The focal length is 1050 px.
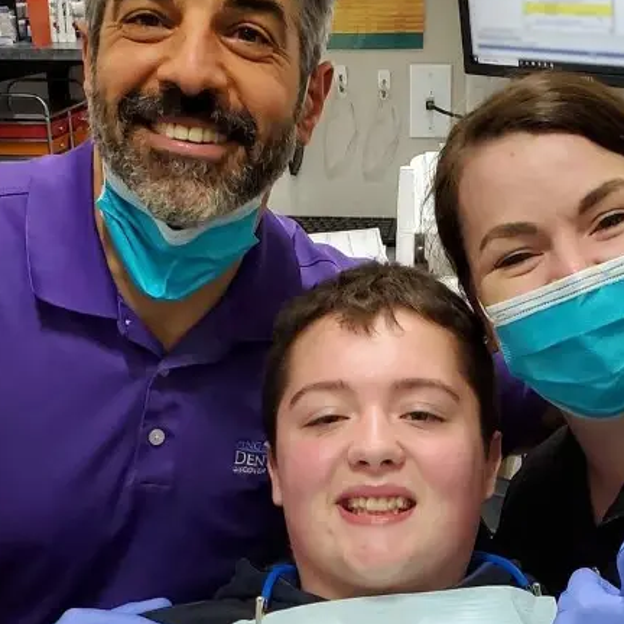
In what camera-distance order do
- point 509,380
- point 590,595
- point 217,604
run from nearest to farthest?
point 590,595 → point 217,604 → point 509,380

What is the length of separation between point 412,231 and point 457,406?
3.87 feet

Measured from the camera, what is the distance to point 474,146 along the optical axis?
1272 mm

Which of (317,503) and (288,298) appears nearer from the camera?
(317,503)

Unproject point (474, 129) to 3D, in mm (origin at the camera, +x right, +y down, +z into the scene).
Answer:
(194, -217, 1285)

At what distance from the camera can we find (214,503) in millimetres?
1342

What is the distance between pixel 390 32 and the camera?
3074 millimetres

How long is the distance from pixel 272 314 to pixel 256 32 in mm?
364

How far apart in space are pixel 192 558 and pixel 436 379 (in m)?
0.40

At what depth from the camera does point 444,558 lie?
3.90ft

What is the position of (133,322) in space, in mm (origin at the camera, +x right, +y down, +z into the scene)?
(-225, 14, 1320)

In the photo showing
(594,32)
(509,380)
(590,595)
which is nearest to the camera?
(590,595)

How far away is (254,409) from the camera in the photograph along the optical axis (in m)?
1.38

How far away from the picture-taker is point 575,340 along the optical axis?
1147 millimetres

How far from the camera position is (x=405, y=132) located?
3200mm

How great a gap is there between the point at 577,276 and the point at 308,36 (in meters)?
0.51

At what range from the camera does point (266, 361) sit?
4.51ft

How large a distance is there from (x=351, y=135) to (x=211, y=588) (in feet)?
6.81

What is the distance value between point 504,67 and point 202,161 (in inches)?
65.8

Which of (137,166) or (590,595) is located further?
(137,166)

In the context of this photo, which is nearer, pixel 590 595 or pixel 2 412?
pixel 590 595

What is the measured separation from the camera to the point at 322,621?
114 centimetres

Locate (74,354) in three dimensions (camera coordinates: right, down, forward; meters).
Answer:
(-0.30, 0.05, 1.30)
